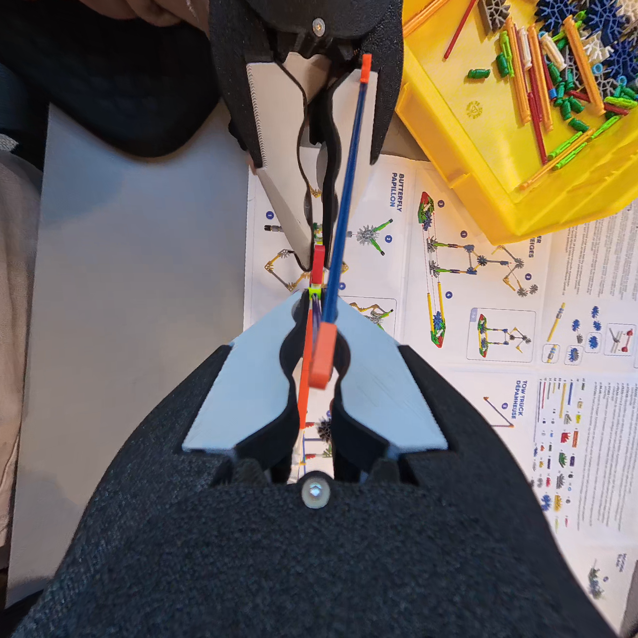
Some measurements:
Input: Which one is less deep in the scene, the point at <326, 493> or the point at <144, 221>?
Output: the point at <326, 493>
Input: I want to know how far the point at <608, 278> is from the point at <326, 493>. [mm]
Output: 366 mm
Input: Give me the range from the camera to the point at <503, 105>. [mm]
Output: 243 mm
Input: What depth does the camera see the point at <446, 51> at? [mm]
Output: 231 mm
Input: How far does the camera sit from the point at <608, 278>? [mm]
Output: 267 mm
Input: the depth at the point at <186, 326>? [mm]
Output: 233 mm
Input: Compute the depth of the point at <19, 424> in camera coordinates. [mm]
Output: 225 mm
